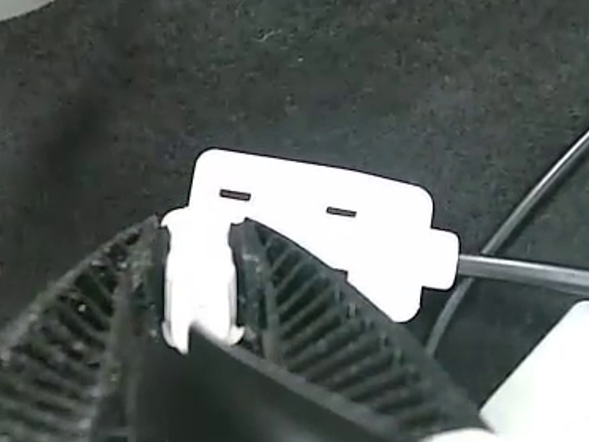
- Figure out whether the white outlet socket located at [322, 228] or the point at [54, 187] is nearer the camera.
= white outlet socket located at [322, 228]
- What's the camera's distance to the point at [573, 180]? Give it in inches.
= 6.4
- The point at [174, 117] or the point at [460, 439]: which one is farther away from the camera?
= point at [174, 117]
